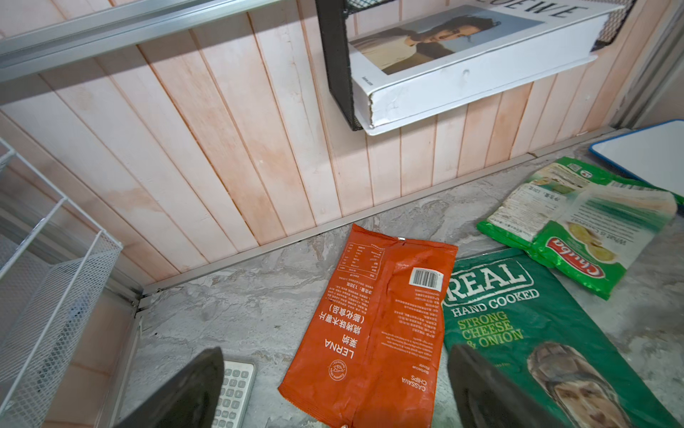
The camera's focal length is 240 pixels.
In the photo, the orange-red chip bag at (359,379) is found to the right of the gripper.
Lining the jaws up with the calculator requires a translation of 14.2 cm to the left and 25.6 cm down.
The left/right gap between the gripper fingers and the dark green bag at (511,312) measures 24.5 cm to the right.
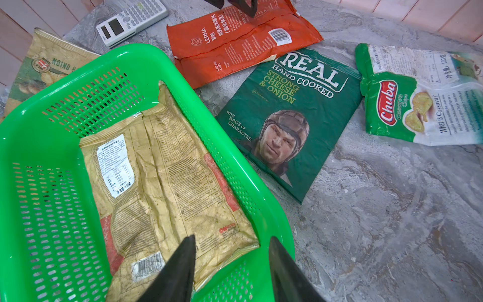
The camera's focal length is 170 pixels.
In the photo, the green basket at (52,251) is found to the left of the gripper.
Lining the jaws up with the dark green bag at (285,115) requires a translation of 9.2 cm to the right and 0.4 cm up.
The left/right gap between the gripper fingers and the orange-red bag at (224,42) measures 2.1 cm to the left.
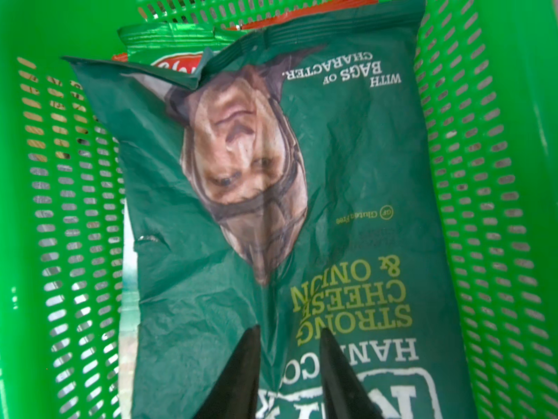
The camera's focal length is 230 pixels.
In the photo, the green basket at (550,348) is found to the right of the gripper.
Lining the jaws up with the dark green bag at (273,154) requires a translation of 1.0 cm to the left and 5.5 cm up.
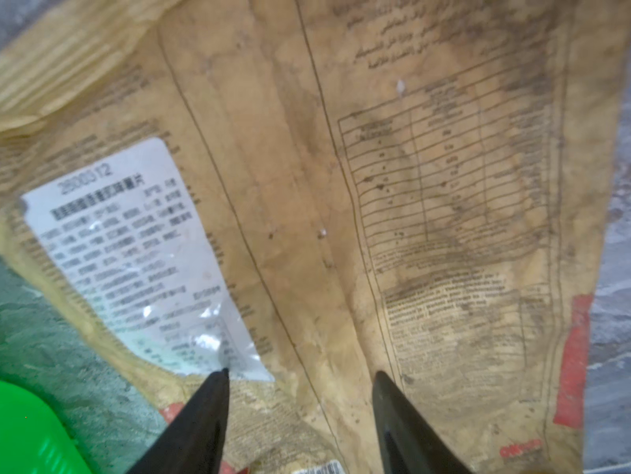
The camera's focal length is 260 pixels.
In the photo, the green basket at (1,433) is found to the left of the gripper.
